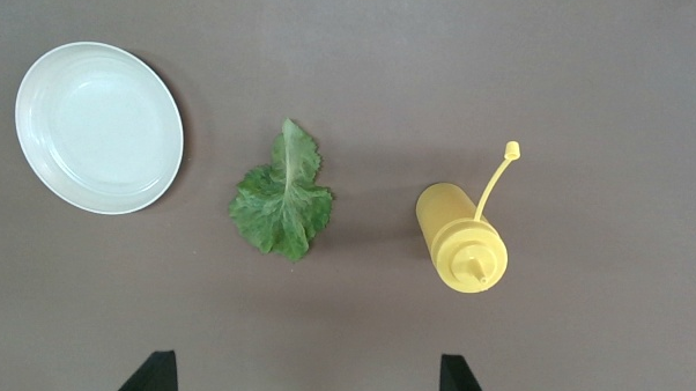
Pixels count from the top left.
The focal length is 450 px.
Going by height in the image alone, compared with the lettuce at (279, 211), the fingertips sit lower.
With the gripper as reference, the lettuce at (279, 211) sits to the left.
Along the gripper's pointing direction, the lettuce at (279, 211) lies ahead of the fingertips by 0.37m.
